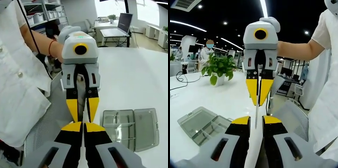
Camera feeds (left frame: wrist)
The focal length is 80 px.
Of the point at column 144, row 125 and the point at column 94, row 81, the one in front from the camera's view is the point at column 94, row 81.
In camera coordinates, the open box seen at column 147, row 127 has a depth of 0.21 m.
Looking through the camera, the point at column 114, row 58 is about 0.56 m away.
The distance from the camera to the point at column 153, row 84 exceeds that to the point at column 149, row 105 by 0.06 m.
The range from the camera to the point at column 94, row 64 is 0.19 m.
